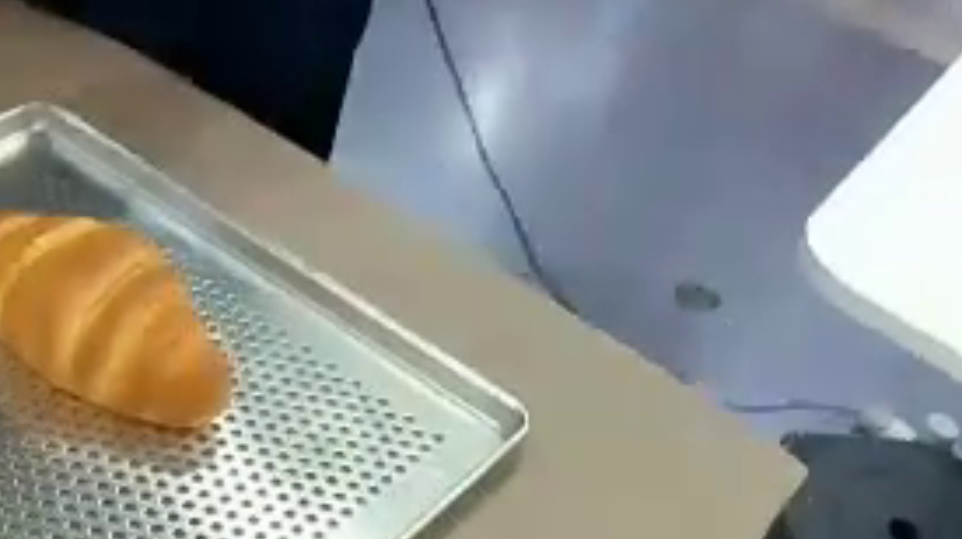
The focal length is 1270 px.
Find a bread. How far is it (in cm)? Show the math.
Position in the image: (78, 295)
Opposite edges: (35, 370), (156, 249)
Size in pixels = sqrt((156 - 35)**2 + (370 - 249)**2) = 171 px
Real size ~ 6.6 cm
Depth = focal length * real size / size in pixels = 1270 * 6.6 / 171 = 49.0 cm
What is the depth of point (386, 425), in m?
0.502
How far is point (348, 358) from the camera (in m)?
0.525
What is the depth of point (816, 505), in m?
1.206
